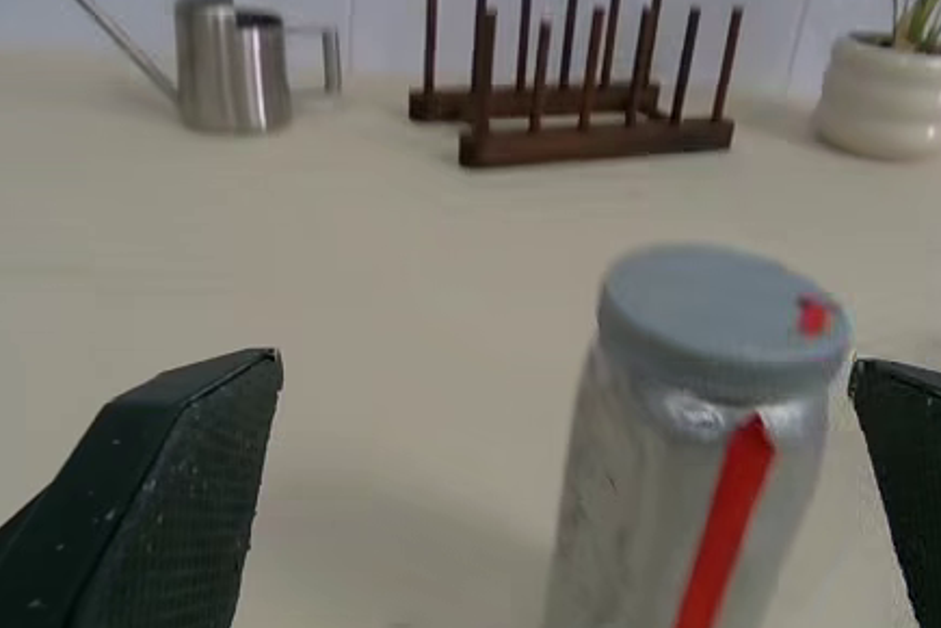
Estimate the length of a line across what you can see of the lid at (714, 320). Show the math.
Actual size ≈ 4.3 cm
Endpoints: (603, 293), (844, 353)
Size in pixels = sqrt((844 - 603)^2 + (353 - 293)^2) = 248 px
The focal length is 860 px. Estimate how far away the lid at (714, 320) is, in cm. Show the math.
Distance = focal length * actual size / size in pixels = 860 * 4.3 / 248 = 14.9 cm
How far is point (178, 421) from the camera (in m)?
0.074
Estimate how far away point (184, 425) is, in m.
0.075
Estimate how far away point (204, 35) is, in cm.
52.9
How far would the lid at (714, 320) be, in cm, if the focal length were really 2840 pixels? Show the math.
Distance = focal length * actual size / size in pixels = 2840 * 4.3 / 248 = 49.2 cm
